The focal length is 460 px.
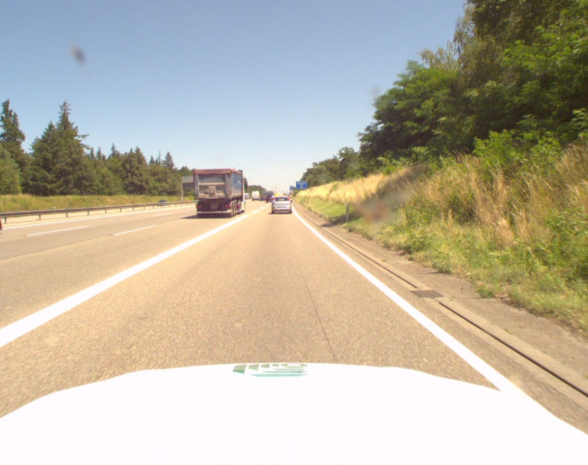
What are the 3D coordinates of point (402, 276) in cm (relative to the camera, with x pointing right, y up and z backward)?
(196, -76, -871)

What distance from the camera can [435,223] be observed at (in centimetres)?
1320

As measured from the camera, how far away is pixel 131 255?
1160 cm

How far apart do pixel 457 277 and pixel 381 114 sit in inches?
1400

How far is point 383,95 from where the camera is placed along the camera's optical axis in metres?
40.3

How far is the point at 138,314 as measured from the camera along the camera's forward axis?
5902 millimetres

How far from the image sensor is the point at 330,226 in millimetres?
21961

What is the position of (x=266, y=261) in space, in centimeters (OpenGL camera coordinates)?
(-66, -62, -1045)

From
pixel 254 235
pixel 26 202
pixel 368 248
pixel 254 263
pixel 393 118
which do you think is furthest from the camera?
pixel 26 202

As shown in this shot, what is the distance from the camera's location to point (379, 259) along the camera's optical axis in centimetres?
1080

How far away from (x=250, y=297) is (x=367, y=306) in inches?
68.7

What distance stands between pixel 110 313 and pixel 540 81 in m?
15.2

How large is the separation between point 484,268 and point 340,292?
9.09 ft

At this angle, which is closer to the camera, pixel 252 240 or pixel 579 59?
pixel 579 59

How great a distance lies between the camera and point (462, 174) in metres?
14.4

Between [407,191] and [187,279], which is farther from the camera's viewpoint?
[407,191]

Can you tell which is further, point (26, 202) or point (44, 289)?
point (26, 202)

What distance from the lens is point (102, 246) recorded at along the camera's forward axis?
13876 mm

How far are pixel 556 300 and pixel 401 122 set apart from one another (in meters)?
35.6

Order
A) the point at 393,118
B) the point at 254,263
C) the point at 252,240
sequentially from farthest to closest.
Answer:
the point at 393,118 > the point at 252,240 > the point at 254,263

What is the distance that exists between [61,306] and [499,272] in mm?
6550

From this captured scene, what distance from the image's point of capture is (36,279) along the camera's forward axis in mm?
8336

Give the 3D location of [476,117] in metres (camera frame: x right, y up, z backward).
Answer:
(8.88, 5.62, -22.73)
